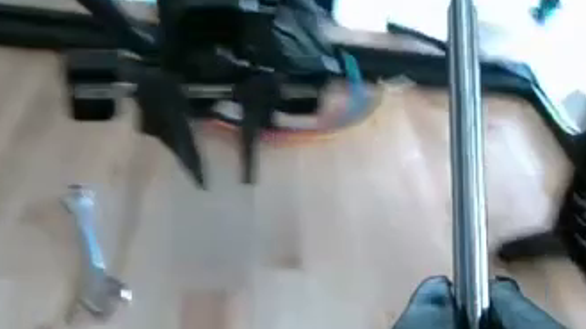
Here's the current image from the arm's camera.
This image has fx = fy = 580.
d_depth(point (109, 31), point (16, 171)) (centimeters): 19.8
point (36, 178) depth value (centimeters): 53.3
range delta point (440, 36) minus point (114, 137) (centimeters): 29.5
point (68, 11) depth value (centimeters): 78.4
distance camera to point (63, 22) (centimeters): 75.3
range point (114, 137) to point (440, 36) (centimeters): 52.4
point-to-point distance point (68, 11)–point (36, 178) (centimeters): 32.4
